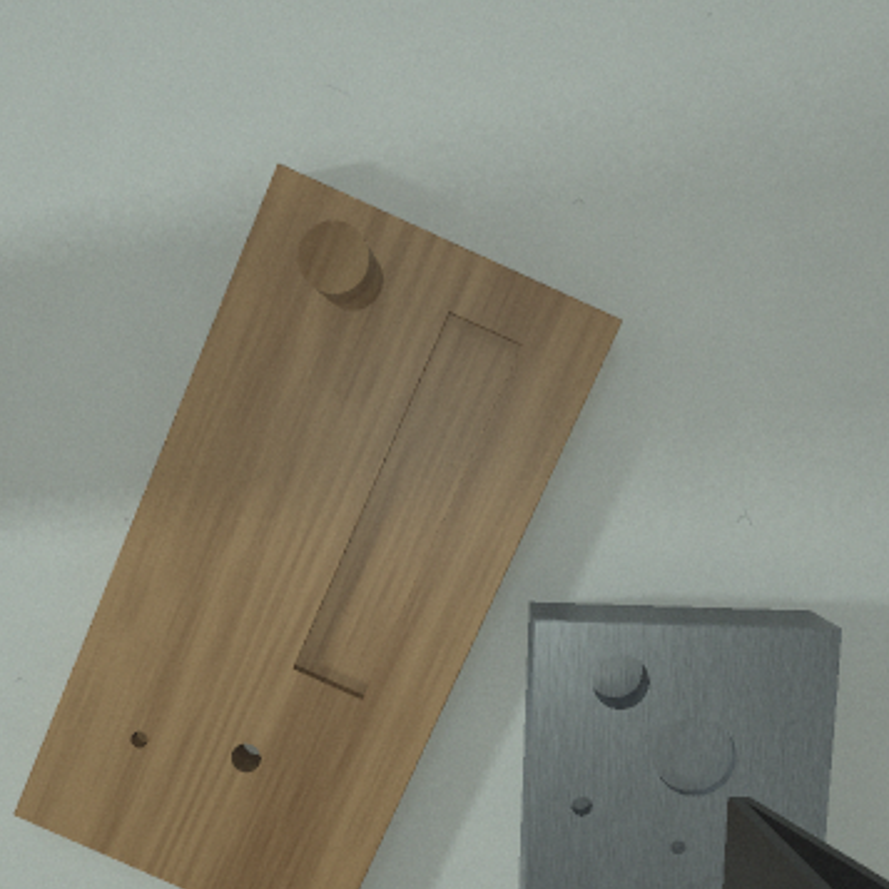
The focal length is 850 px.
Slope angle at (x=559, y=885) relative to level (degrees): 0
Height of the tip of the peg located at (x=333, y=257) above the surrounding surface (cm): 3.1
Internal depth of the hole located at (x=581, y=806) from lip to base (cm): 0.4
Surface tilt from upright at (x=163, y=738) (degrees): 90
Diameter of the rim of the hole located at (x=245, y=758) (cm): 0.9
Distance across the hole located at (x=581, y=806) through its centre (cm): 0.6
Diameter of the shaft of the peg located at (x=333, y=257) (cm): 1.7
